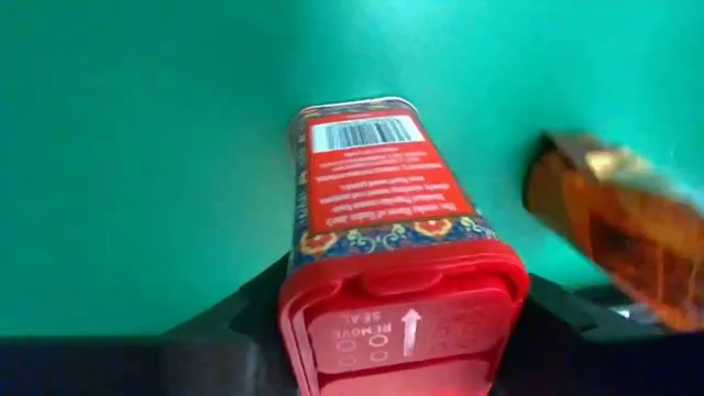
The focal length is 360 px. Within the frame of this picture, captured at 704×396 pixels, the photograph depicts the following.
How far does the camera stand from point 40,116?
0.115 meters

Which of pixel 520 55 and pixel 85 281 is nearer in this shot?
pixel 520 55

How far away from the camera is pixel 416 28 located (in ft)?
0.383

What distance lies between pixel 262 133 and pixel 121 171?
5.4 centimetres

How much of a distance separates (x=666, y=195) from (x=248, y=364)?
0.118 m

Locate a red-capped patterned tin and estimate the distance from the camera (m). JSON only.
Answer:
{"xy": [385, 235], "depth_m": 0.069}

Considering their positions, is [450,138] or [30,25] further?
[450,138]

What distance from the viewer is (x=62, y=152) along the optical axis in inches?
4.84

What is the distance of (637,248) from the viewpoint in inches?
4.23

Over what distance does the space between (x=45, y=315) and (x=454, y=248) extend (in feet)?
0.651

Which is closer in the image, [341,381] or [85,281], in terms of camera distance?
[341,381]

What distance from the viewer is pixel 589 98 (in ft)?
0.465

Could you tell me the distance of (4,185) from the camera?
12.7 centimetres

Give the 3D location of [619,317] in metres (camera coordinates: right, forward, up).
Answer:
(0.047, 0.065, -0.021)

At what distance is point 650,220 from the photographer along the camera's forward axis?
0.337ft

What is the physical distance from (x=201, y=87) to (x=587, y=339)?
12.2 cm

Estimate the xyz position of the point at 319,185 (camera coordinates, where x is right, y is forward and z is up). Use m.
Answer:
(-0.009, 0.086, 0.003)

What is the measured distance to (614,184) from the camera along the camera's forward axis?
0.112m
